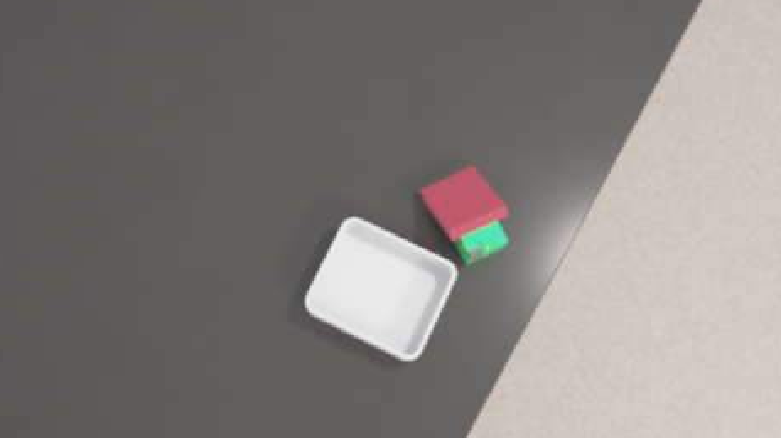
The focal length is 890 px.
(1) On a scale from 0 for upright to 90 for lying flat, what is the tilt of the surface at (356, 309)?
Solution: 90°.
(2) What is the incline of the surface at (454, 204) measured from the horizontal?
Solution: 38°.
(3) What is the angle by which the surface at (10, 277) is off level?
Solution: 0°.
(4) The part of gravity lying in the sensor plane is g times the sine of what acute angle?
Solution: 13°.
